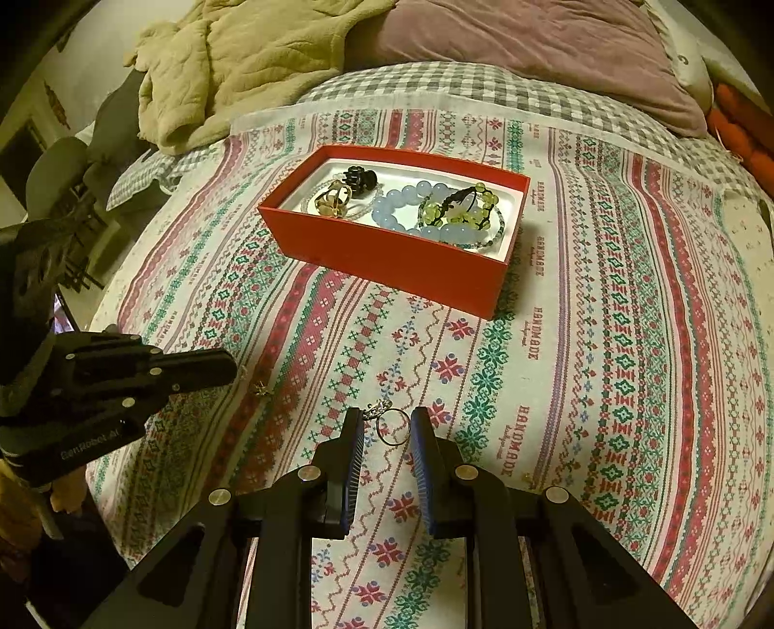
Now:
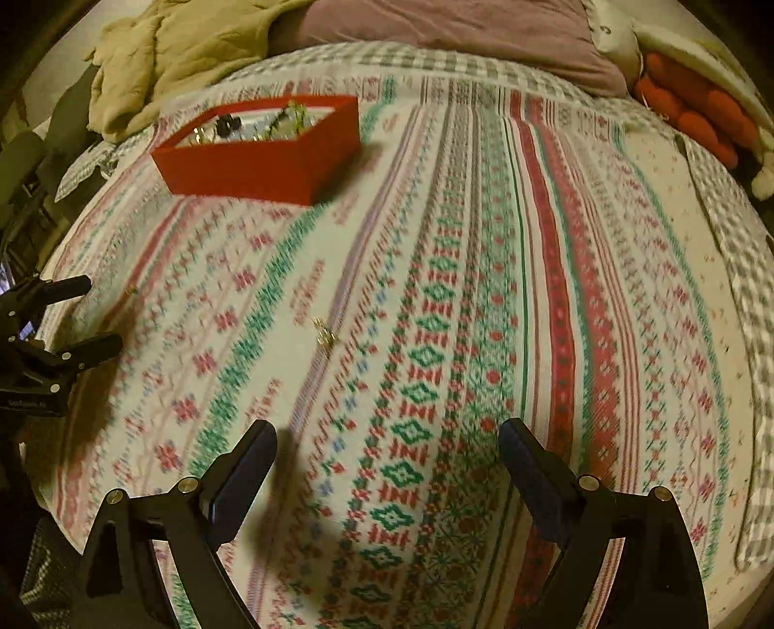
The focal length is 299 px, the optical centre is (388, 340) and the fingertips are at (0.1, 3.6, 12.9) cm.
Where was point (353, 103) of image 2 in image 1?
[522, 186]
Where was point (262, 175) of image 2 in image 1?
[438, 277]
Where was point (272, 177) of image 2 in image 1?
[452, 283]
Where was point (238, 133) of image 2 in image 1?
[381, 199]
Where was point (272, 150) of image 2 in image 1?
[464, 261]
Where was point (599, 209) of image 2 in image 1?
[715, 320]
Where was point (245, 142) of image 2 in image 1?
[418, 239]
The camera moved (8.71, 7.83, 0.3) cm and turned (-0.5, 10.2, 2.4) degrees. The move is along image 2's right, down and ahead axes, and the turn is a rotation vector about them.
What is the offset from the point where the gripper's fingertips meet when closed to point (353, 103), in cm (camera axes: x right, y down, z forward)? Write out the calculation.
Same point in image 1: (522, 186)
Lens distortion: too large to triangulate
Estimated depth ≈ 18.1 cm
Right of the camera ≈ -2.7 cm
Down from the camera ≈ -18.8 cm
Offset = (right, down, depth) - fingertips = (-2.7, -18.8, 18.1) - (0.1, 3.6, 12.9) = (-2.8, -22.4, 5.2) cm
Would closing now pinch that exact spot? no
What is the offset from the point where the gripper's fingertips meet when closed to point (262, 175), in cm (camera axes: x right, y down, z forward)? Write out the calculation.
Same point in image 1: (438, 277)
Lens distortion: too large to triangulate
Estimated depth ≈ 17.5 cm
Right of the camera ≈ -8.9 cm
Down from the camera ≈ -11.7 cm
Offset = (right, down, depth) - fingertips = (-8.9, -11.7, 17.5) - (0.1, 3.6, 12.9) = (-9.0, -15.3, 4.6) cm
Would closing now pinch that exact spot? no
